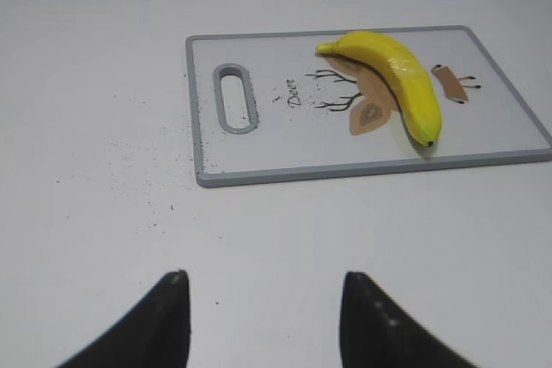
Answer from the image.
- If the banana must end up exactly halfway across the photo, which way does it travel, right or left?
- Left
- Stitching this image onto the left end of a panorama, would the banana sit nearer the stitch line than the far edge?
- Yes
